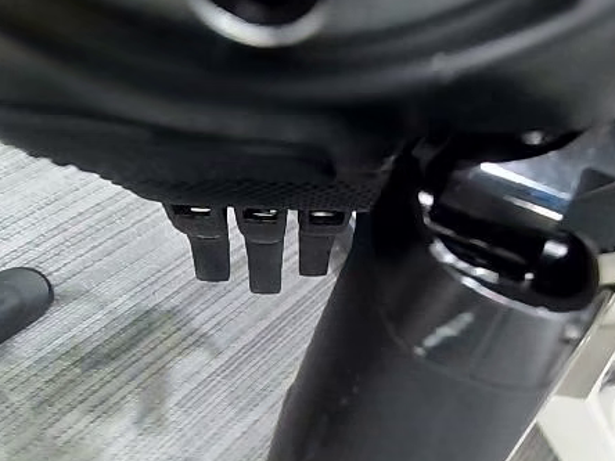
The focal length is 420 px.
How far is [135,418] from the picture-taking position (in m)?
0.54

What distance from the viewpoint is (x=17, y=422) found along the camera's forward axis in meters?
0.49

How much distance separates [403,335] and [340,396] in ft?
0.07

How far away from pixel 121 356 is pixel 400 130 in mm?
583

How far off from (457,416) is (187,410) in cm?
58.0

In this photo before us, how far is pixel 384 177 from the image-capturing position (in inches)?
3.20

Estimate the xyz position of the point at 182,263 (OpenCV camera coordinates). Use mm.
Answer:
(-179, 48, 603)

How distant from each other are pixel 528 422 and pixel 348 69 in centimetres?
7.2

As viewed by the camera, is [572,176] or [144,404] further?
[144,404]

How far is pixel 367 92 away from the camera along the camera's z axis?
0.06 metres

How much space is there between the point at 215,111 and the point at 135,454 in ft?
2.01

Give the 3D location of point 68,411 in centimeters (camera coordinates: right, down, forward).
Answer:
(-30.6, 23.2, 51.7)

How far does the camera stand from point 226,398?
1.951 feet

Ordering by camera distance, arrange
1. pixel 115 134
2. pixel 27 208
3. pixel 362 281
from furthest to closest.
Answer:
1. pixel 27 208
2. pixel 362 281
3. pixel 115 134

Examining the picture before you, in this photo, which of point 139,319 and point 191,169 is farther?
point 139,319

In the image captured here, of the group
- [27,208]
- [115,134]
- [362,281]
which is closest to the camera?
[115,134]

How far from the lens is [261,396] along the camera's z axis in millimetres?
614

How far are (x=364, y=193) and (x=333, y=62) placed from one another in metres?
0.04

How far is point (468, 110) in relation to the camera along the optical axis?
0.06 meters

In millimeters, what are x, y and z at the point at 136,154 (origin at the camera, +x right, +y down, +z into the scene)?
(-27, -12, 69)

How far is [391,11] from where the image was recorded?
5.0 centimetres

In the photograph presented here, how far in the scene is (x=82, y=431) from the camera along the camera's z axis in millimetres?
518

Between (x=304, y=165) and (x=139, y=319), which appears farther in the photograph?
(x=139, y=319)
